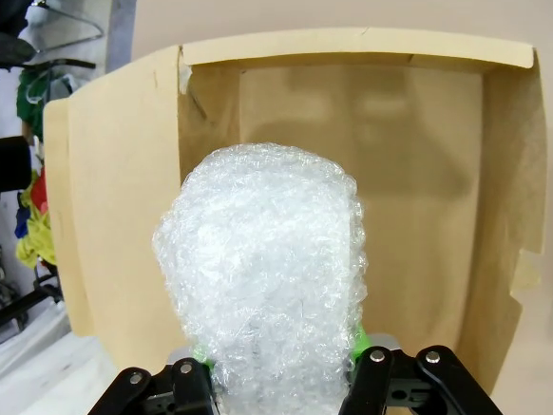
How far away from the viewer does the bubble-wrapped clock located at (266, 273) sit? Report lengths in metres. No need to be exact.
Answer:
about 0.10 metres
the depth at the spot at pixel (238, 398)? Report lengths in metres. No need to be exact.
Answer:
about 0.11 metres
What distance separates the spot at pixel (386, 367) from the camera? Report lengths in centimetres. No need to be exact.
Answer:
about 9 centimetres
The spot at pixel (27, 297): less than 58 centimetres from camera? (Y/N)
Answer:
N
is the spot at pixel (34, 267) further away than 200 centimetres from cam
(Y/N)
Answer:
N
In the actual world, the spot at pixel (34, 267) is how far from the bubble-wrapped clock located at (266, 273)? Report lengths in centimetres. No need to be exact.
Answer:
about 169 centimetres
